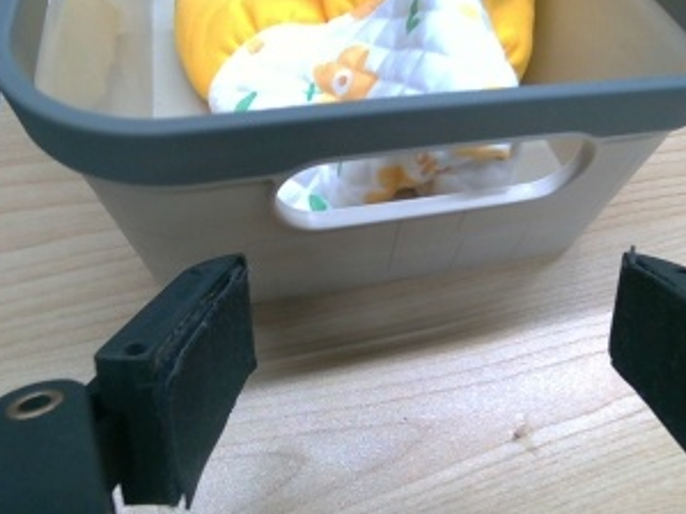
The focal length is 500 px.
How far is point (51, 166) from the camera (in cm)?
20.2
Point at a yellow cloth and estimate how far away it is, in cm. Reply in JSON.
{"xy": [228, 8], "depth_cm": 20.5}
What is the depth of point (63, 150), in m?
0.100
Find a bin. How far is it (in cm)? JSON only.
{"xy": [638, 42], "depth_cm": 17.4}
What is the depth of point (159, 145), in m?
0.098
